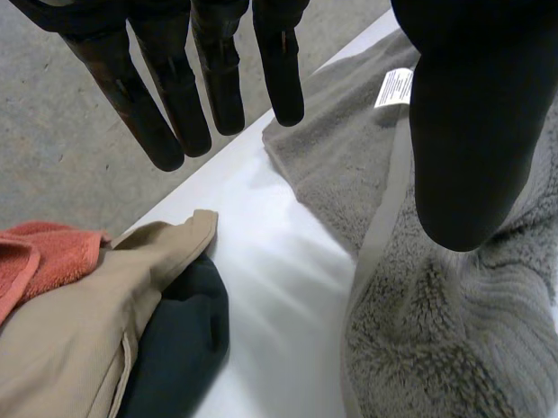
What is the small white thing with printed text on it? A fabric care label
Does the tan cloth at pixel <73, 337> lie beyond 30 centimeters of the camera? nope
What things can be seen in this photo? A grey towel, a reddish cloth, a tan cloth and a dark cloth are on a white surface, with black robot fingers above them.
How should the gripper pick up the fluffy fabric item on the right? Pinch a fold gently and lift
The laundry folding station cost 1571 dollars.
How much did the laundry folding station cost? The laundry folding station cost 1571 dollars.
